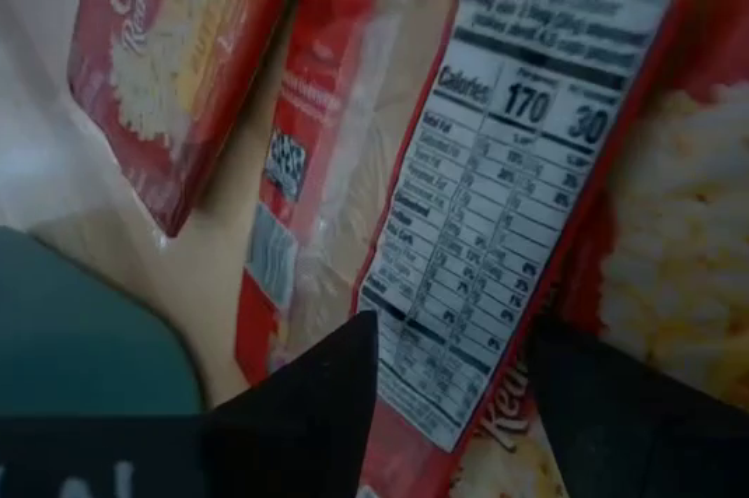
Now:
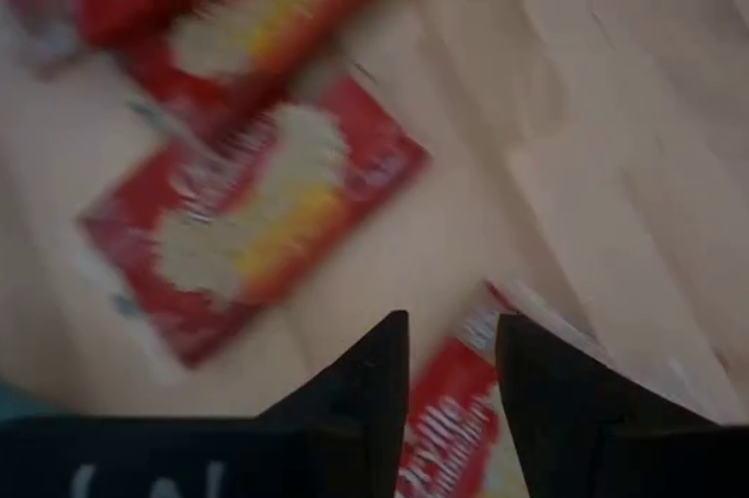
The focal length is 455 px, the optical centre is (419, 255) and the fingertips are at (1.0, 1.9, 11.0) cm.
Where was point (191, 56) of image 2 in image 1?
out of view
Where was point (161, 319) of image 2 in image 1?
[135, 180]
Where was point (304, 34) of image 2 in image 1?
out of view
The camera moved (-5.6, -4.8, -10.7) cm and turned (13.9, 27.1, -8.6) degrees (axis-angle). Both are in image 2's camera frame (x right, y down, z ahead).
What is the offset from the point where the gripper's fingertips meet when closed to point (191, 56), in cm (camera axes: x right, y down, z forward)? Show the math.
Match in image 1: out of view, so can't triangulate
Estimated depth ≈ 22.7 cm
Right of the camera ≈ -11.5 cm
Down from the camera ≈ -10.1 cm
From the fingertips = (right, down, depth) - fingertips = (-11.5, -10.1, 22.7) - (1.0, 1.9, 11.0) = (-12.5, -12.0, 11.7) cm
Between the fingers? no
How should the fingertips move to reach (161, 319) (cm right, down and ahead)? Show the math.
Match in image 1: (135, 180)
Lens distortion: small
With the camera's turn undone = (135, 180) rotated by (-13.9, -27.1, 8.6) degrees = (-297, 193)
Disparity in x = -297 - 161 = -458 px
Pixels from centre = -297 - 419 = -716 px
Depth = (focal length * move right - pixels from centre * move ahead) / disparity = (455 * (-5.6) - (-716) * (-10.7)) / (-458) = (-2548 - 7661.2) / (-458) = -10209.2 / (-458) = 22.3 cm
Right of the camera = (x - centre x) * depth / focal length = (161 - 419) * 22.3 / 455 = -12.6 cm
Down from the camera = (y - centre y) * depth / focal length = (319 - 255) * 22.3 / 455 = 3.1 cm
From the fingertips = (right, down, depth) - fingertips = (-12.6, 3.1, 22.3) - (1.0, 1.9, 11.0) = (-13.6, 1.2, 11.3) cm
Between the fingers? no
